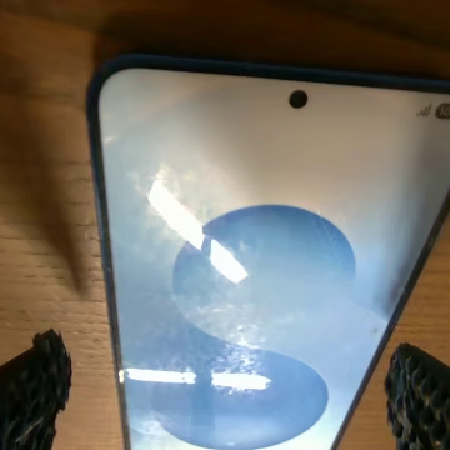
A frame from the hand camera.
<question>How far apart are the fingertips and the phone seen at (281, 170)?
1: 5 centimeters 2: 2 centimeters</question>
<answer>1</answer>
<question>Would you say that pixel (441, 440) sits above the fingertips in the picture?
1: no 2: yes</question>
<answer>1</answer>
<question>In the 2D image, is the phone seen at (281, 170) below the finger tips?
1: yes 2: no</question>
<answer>2</answer>
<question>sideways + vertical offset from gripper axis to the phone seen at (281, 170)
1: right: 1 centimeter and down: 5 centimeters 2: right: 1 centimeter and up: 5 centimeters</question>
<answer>2</answer>
